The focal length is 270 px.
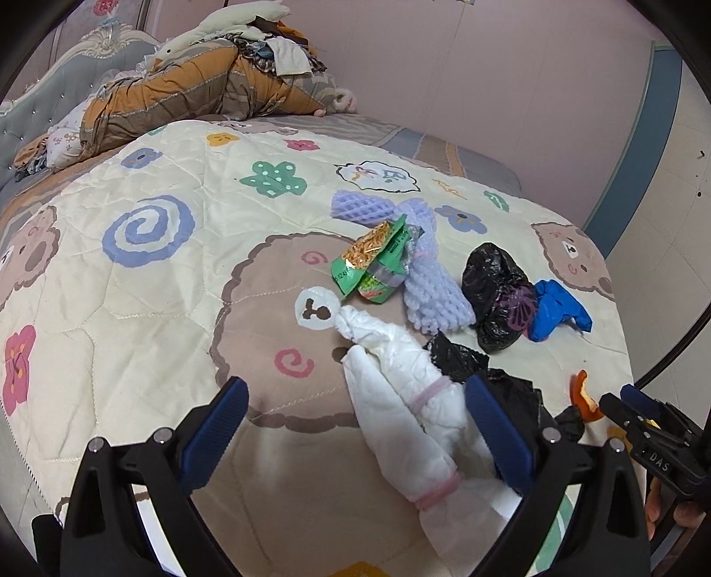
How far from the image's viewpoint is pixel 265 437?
4.82 inches

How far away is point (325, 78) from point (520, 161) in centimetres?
118.7

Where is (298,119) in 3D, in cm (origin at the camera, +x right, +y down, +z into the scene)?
(-26.1, -83.0, 101.9)

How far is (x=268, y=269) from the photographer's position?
22.7cm

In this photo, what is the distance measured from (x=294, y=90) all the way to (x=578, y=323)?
4.275 ft

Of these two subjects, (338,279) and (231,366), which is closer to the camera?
(231,366)

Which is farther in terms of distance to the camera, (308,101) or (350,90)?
(350,90)

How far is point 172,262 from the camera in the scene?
202mm

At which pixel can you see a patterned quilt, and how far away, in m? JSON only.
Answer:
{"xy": [133, 310], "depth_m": 0.154}

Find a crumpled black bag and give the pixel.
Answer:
(507, 391)

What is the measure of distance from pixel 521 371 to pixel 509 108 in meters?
1.61

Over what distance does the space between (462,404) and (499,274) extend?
0.13 meters

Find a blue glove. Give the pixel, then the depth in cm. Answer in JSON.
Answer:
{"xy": [555, 310], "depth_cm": 23.1}

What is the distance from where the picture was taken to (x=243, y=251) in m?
0.24

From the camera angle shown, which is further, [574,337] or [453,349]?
[574,337]

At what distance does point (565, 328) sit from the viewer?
0.840ft

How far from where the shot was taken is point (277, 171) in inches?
14.04

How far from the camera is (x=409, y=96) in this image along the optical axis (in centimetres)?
125.1

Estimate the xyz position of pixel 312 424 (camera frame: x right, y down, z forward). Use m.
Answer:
(-0.023, 0.065, 0.132)

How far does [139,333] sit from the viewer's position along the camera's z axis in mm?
146

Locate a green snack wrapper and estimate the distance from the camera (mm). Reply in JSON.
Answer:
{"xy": [373, 266], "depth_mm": 201}
